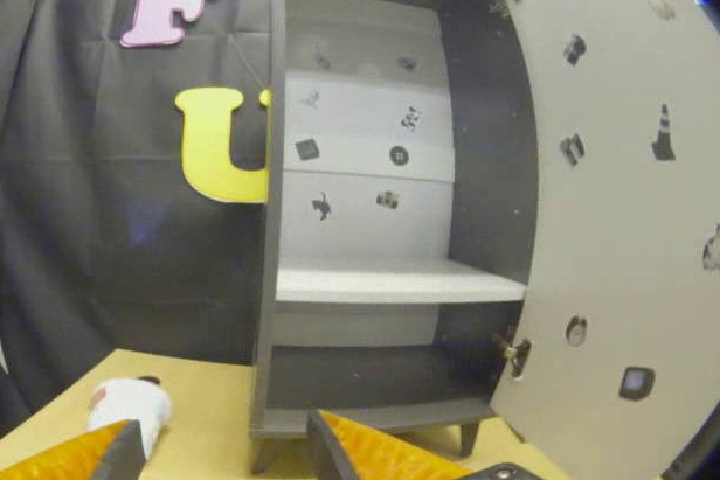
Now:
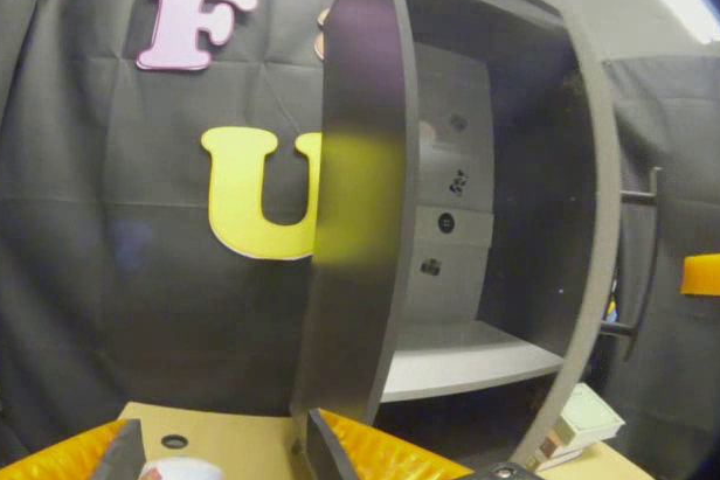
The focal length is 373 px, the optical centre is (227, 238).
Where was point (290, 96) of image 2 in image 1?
[255, 58]
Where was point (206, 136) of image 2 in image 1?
[179, 97]
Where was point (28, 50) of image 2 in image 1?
[30, 39]
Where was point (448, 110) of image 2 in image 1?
[393, 53]
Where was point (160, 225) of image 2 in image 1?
[141, 176]
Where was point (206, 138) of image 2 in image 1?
[179, 99]
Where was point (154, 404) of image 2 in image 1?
[137, 351]
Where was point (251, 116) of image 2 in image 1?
[220, 78]
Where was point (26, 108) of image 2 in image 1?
[29, 86]
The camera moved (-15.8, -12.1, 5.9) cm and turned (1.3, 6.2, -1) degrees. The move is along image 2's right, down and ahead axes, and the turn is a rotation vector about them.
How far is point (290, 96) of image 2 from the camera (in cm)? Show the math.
In image 1: (255, 58)
Lens distortion: too large to triangulate
Estimated depth: about 78.4 cm
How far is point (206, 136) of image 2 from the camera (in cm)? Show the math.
In image 1: (179, 97)
Lens distortion: too large to triangulate
Estimated depth: about 78.1 cm
